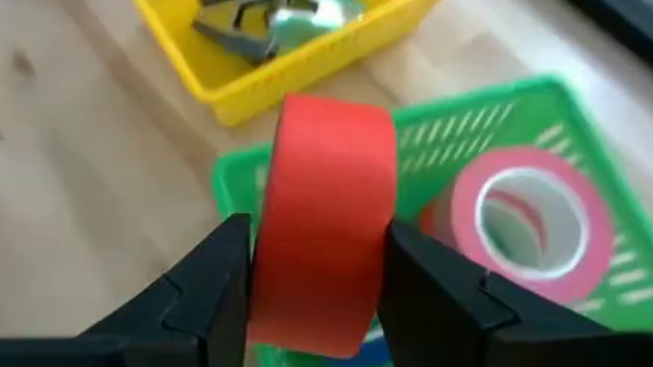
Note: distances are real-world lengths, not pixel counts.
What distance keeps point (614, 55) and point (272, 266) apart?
27.6 cm

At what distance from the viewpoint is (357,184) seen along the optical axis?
10.1 centimetres

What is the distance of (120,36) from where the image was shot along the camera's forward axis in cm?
25.5

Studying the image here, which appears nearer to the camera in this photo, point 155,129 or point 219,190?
point 219,190

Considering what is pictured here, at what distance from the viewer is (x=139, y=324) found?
6.0 centimetres

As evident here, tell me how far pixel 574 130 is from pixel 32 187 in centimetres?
23.9

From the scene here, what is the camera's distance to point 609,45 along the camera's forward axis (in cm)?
29.4

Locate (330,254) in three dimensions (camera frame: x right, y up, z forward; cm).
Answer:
(0.0, -1.4, 9.9)

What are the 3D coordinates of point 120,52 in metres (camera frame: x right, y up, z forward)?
(-0.113, 0.071, 0.252)

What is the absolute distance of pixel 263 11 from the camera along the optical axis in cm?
24.8

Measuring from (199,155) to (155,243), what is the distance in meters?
0.048

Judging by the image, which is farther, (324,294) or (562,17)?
(562,17)

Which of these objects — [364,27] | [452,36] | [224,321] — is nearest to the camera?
[224,321]

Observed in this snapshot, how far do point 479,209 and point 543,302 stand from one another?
10.9 centimetres

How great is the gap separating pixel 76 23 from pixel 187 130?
94 mm

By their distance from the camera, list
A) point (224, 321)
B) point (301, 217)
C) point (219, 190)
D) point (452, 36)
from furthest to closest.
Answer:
1. point (452, 36)
2. point (219, 190)
3. point (301, 217)
4. point (224, 321)

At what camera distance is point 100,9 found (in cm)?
26.0

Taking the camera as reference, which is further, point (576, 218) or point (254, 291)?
point (576, 218)

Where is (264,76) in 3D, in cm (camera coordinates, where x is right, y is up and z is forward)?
(-2.5, 4.3, 19.3)

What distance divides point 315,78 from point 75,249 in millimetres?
142

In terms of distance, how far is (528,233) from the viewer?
0.197 meters

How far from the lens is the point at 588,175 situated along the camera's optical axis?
0.197 m

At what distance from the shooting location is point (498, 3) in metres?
0.295
